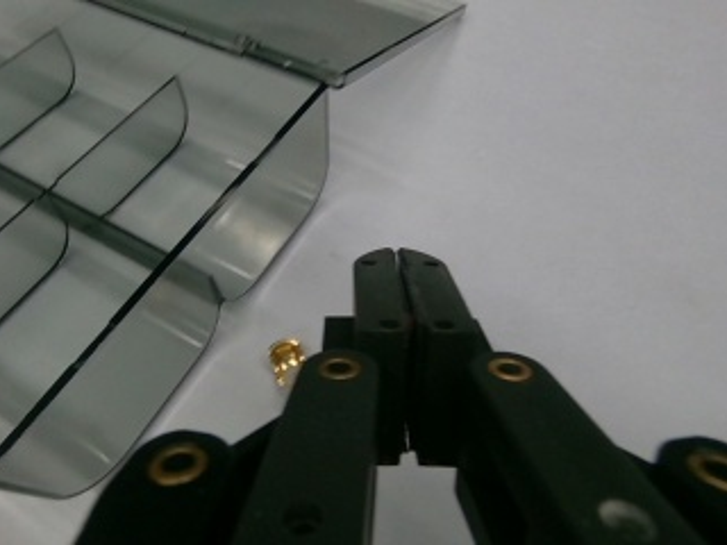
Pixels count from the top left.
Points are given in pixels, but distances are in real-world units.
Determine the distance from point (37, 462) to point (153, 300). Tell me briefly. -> About 4 cm.
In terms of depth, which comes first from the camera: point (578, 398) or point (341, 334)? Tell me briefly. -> Point (341, 334) is nearer the lens.
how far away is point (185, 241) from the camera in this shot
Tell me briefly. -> Somewhere near 11 cm.
